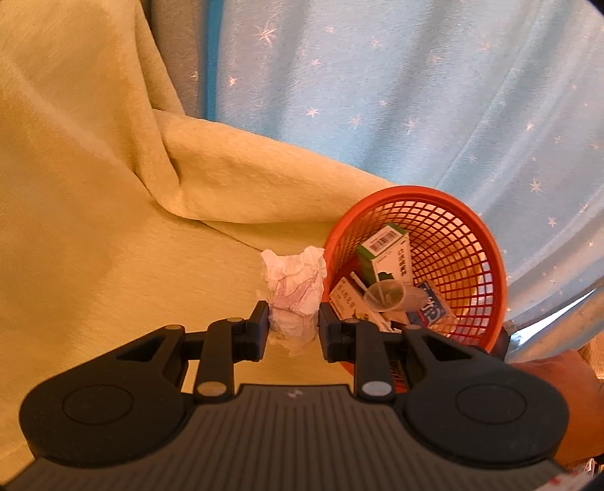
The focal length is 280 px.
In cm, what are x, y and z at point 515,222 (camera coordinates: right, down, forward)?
(47.1, -5.2, 49.1)

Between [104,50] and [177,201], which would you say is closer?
[104,50]

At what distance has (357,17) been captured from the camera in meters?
0.274

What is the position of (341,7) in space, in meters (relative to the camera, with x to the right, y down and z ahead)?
(0.051, -0.305, 0.264)

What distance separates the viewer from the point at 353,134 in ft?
1.386

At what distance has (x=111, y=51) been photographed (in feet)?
0.663

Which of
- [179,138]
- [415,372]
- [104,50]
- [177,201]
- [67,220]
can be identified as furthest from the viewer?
[177,201]

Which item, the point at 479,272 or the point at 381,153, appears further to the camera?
the point at 381,153

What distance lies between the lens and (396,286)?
316mm

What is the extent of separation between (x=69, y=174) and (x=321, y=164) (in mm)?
300

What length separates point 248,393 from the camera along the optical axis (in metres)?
0.061

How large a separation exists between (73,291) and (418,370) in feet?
1.330

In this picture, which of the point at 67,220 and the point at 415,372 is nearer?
the point at 415,372

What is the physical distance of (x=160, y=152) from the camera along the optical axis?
33.1cm

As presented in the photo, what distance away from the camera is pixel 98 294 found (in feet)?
1.081

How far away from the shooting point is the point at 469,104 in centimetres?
34.5

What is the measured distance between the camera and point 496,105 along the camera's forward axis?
34.5 centimetres

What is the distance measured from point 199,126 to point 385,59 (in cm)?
26.9

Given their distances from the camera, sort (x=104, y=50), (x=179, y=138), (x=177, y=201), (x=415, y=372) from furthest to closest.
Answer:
(x=177, y=201)
(x=179, y=138)
(x=104, y=50)
(x=415, y=372)

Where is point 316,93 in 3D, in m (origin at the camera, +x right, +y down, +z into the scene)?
(0.023, -0.222, 0.373)

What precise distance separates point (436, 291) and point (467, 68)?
0.325m

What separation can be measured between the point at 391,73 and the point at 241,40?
217 mm

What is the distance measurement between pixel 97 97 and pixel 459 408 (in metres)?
0.370
